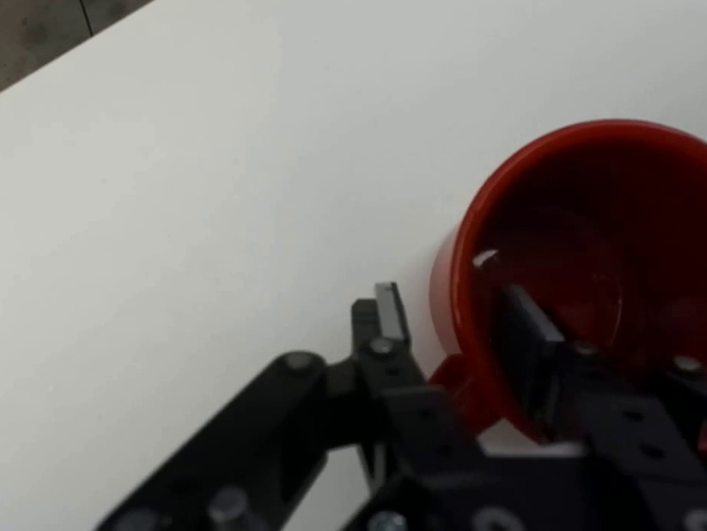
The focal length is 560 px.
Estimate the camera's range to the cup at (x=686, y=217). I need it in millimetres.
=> 175 mm.
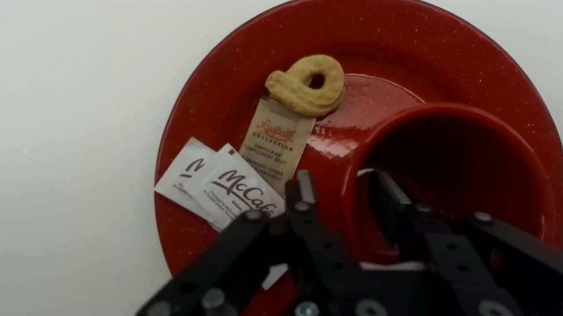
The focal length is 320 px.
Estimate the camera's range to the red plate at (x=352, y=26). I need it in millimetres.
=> 224 mm.
